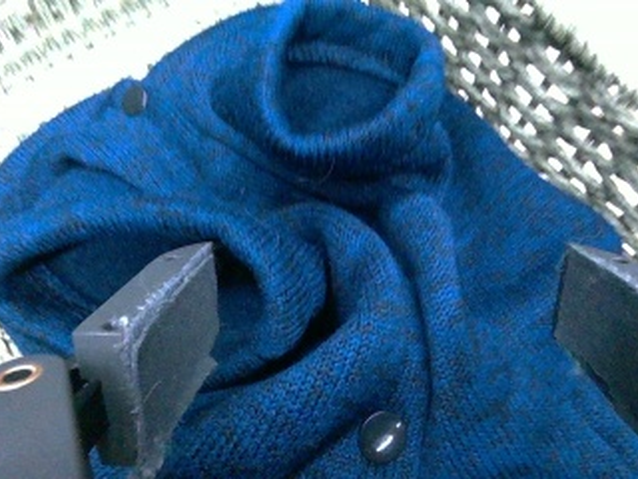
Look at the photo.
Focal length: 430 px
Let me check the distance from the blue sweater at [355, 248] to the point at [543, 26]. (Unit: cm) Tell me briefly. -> 8.1 centimetres or so.
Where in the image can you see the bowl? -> I can't see the bowl here.
